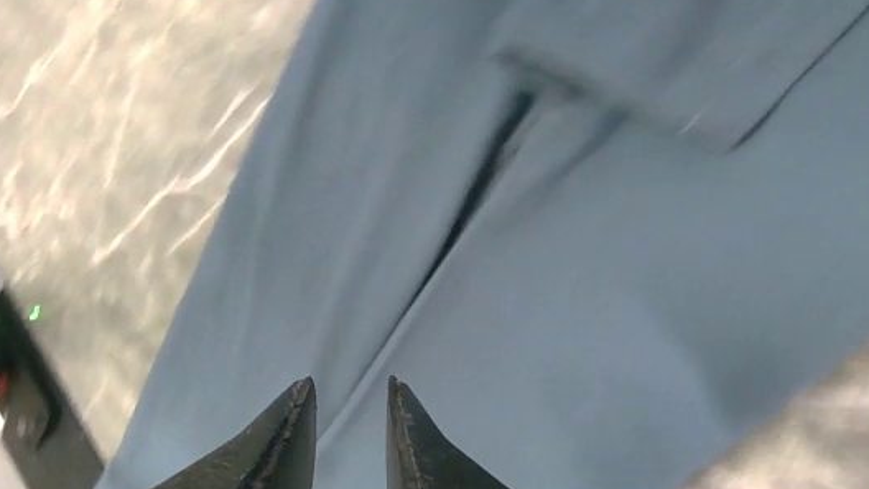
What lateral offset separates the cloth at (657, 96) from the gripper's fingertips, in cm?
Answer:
The lateral move that lines the hand up with the cloth at (657, 96) is 9.3 centimetres to the right.
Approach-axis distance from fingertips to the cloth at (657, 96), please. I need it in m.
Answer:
Along where the gripper points, the separation between its tips and the cloth at (657, 96) is 0.099 metres.
